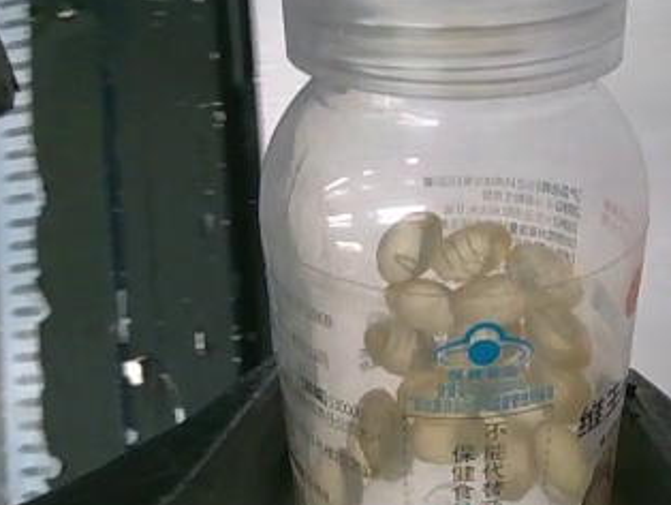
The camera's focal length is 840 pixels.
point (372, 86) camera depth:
82 millimetres
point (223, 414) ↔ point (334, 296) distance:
33 millimetres
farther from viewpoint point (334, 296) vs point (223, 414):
point (223, 414)
